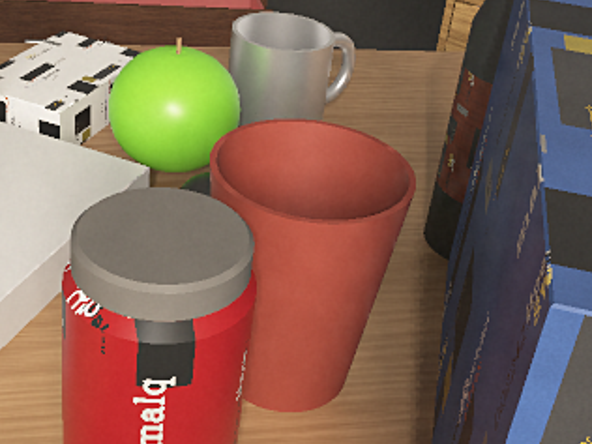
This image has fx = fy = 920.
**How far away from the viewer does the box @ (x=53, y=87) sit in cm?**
59.9 centimetres

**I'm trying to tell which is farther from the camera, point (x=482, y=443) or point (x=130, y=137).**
point (x=130, y=137)

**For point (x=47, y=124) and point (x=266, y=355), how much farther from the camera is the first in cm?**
17.1 centimetres

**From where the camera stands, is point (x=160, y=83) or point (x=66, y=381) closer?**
point (x=66, y=381)

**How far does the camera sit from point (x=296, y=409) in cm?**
43.0 centimetres

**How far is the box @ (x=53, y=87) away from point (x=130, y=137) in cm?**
8.0 centimetres

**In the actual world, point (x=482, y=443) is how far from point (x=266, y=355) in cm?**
15.2 centimetres

